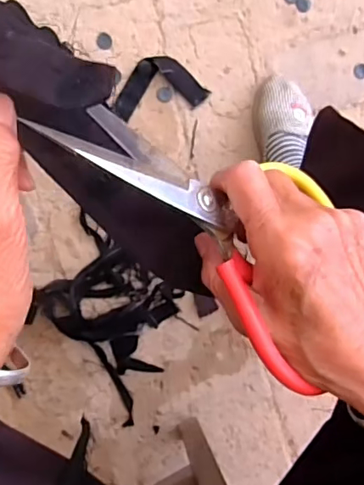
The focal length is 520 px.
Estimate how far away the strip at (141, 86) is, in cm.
73.9
